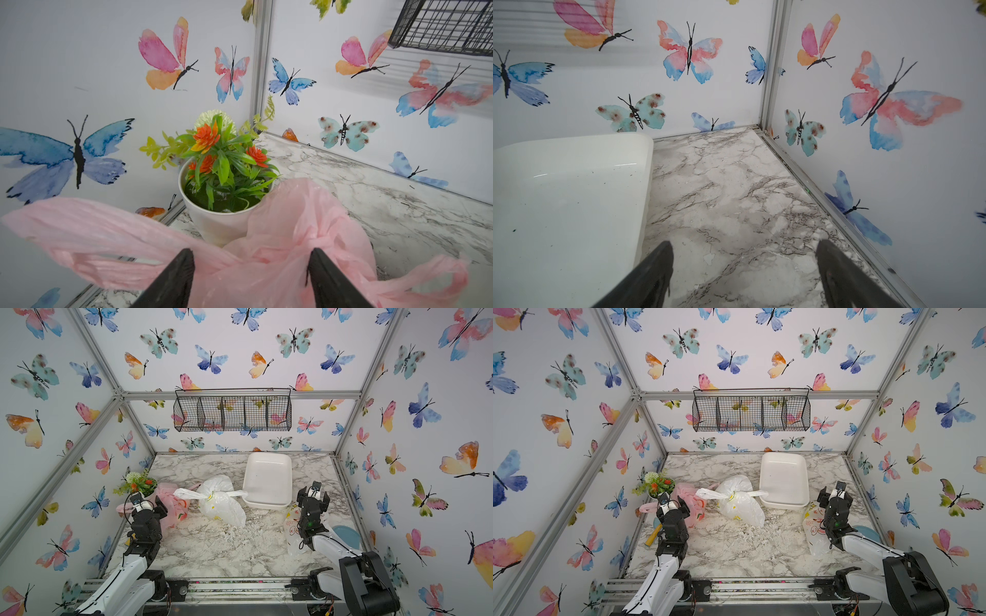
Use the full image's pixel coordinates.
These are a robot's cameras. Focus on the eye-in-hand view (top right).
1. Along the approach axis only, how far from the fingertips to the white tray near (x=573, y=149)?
Around 22.5 cm forward.
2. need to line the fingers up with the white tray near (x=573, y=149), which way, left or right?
left
